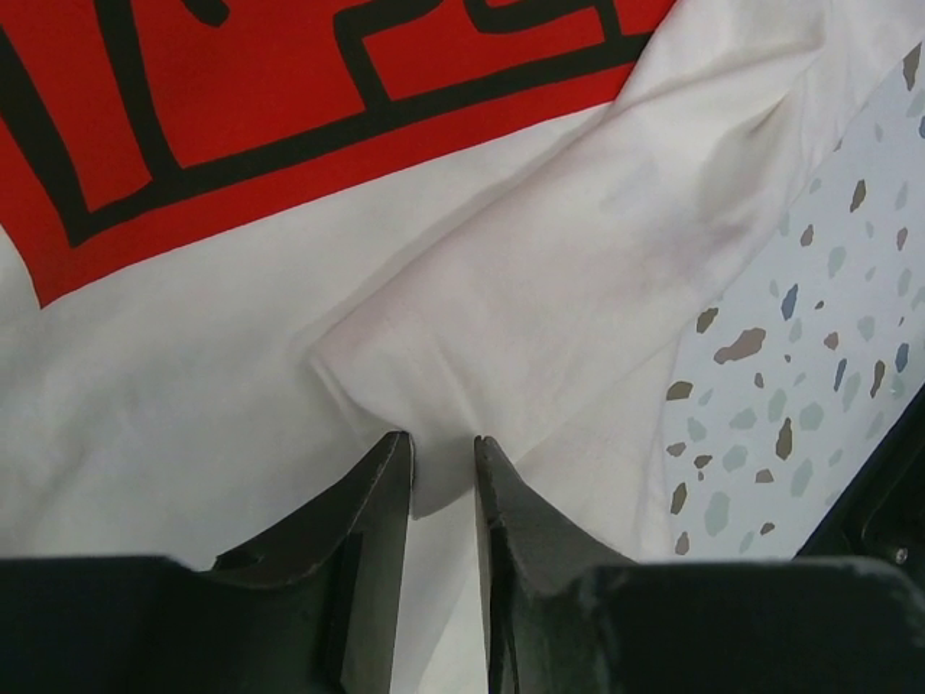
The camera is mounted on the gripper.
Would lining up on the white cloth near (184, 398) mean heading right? no
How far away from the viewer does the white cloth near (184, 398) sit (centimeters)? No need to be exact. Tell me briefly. Roughly 14 cm from the viewpoint.
